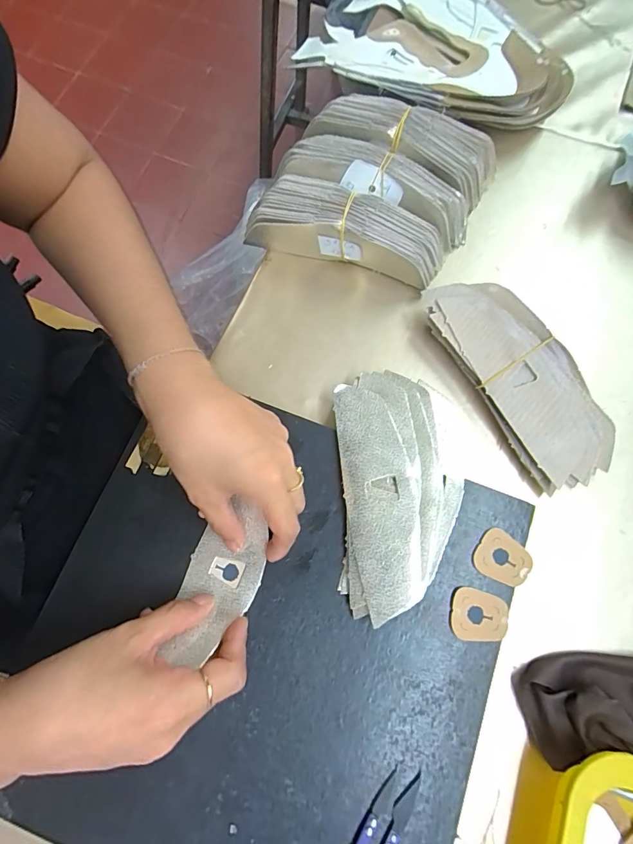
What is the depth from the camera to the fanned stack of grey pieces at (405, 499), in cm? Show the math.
Opposite edges: (370, 372), (378, 628)
True size across the line of sight ≈ 18.8 cm
Apparent size = sqrt((378 - 370)^2 + (628 - 372)^2) = 256 px
Focal length ≈ 420 px
Depth = focal length * true size / apparent size = 420 * 18.8 / 256 = 30.8 cm
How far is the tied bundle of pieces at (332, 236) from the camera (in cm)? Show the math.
Opposite edges: (256, 205), (445, 256)
True size across the line of sight ≈ 17.3 cm
Apparent size = sqrt((445 - 256)^2 + (256 - 205)^2) = 196 px
Depth = focal length * true size / apparent size = 420 * 17.3 / 196 = 37.1 cm
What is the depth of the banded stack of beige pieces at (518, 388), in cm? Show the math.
Opposite edges: (450, 284), (587, 485)
True size across the line of sight ≈ 20.1 cm
Apparent size = sqrt((587 - 450)^2 + (485 - 284)^2) = 243 px
Depth = focal length * true size / apparent size = 420 * 20.1 / 243 = 34.7 cm
